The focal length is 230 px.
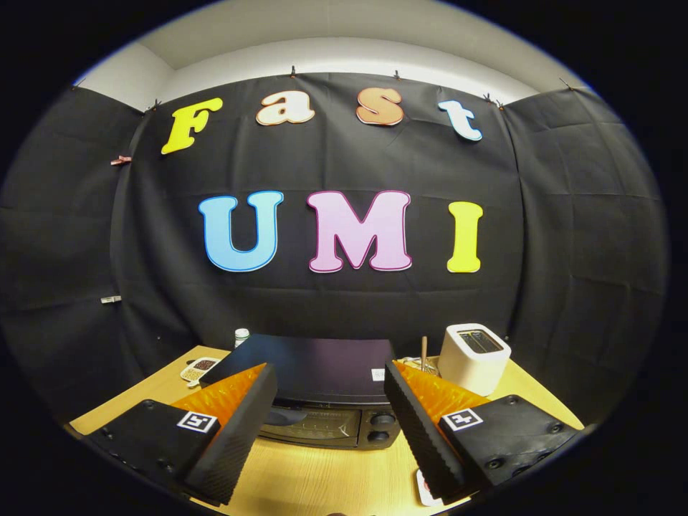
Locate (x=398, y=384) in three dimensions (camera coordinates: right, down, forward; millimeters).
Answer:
(30, 77, 106)

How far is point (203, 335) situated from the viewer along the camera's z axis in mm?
761

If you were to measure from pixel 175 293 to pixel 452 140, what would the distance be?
135.6 cm

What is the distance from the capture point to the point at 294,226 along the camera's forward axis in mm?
789

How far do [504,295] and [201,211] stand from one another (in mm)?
1311

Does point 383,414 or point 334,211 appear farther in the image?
point 334,211

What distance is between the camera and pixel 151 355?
0.664 metres

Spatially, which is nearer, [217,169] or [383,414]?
[383,414]

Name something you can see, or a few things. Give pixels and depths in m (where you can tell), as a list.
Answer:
- white card [423, 489]
- black toaster oven [313, 376]: 0.315 m
- small white bottle [241, 337]
- white pop-up toaster [474, 357]: 0.399 m
- wooden table [327, 480]
- thin wooden stick [423, 353]: 0.561 m

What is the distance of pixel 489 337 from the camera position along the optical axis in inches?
18.62

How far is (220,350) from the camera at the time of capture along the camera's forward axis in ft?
2.333

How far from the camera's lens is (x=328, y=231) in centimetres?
79.7

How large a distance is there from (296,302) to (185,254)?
485 mm

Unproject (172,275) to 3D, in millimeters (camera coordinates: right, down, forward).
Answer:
(-662, 71, 731)

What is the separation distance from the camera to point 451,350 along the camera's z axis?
51.3cm

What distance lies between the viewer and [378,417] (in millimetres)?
244

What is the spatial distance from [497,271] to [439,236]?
33.5 cm

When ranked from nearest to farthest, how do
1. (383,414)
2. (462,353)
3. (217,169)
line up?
(383,414) → (462,353) → (217,169)
